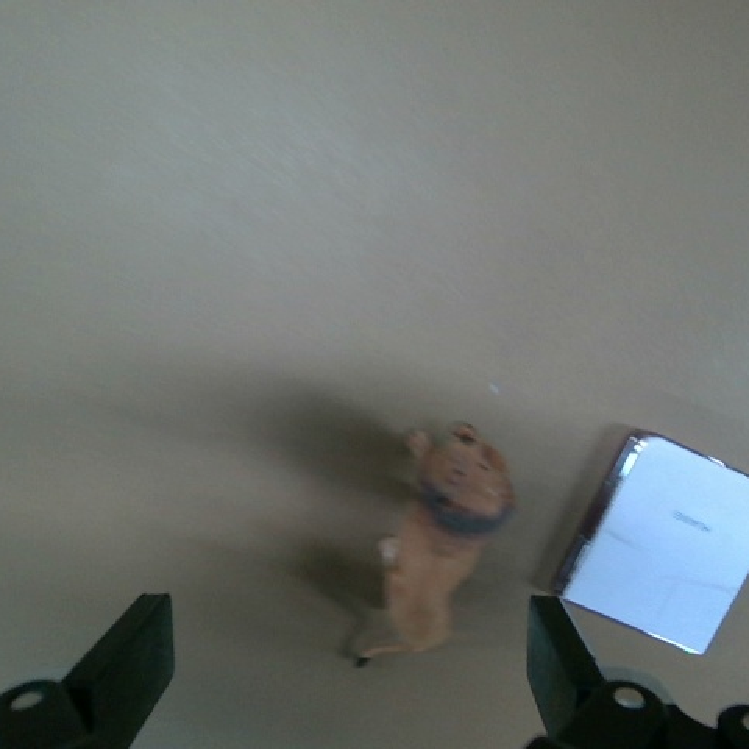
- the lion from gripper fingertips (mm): 60
